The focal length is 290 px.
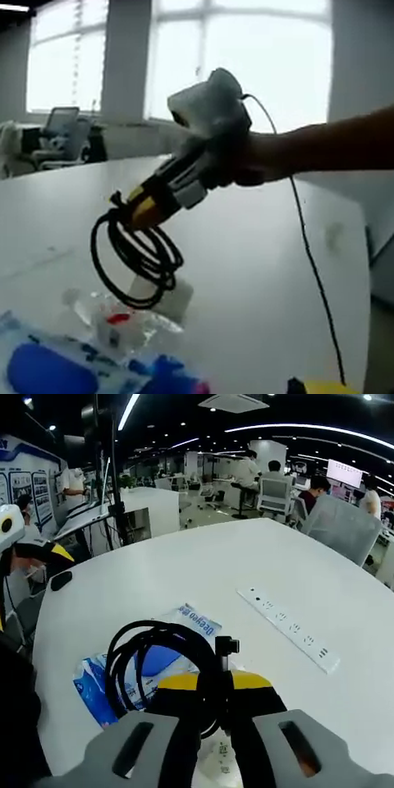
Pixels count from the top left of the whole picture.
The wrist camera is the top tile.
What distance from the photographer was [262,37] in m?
2.105

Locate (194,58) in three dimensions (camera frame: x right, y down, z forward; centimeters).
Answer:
(2.5, -126.0, 247.5)

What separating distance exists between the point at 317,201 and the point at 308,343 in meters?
0.842

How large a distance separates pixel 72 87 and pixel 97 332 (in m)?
3.689

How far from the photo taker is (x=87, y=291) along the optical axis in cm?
41.0

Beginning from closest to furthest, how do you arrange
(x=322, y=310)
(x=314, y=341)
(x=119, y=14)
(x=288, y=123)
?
(x=314, y=341) → (x=322, y=310) → (x=288, y=123) → (x=119, y=14)

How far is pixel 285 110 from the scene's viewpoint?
2.157 meters

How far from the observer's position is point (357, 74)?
174.5 cm

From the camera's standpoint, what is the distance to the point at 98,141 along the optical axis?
2.020 m

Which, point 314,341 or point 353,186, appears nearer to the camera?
point 314,341

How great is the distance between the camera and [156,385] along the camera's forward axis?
0.846 feet

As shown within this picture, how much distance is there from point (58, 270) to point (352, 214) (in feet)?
3.508

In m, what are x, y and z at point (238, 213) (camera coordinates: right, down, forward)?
(0.111, 0.042, 0.781)

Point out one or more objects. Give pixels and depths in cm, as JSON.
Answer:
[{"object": "blue plastic package", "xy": [89, 392], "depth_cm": 24.1}]

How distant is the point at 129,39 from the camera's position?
2.684 m

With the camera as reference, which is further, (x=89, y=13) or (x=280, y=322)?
(x=89, y=13)

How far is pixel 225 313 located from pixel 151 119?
264.3 cm

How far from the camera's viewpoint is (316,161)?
1.089ft
